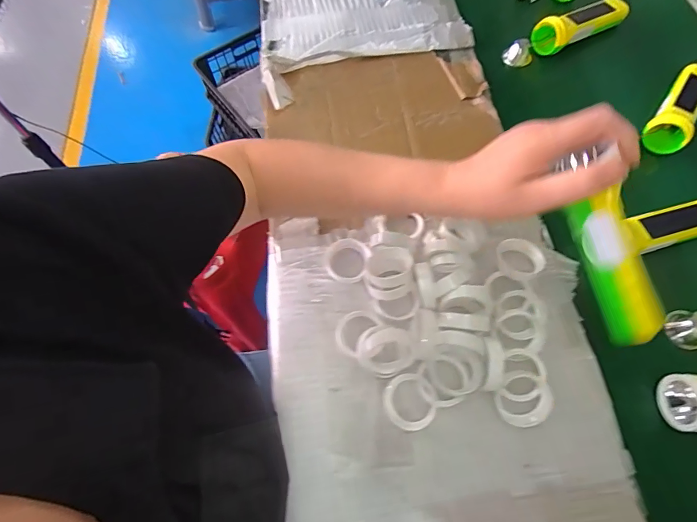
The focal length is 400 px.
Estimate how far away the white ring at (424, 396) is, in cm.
41.5
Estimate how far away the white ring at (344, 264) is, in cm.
48.3
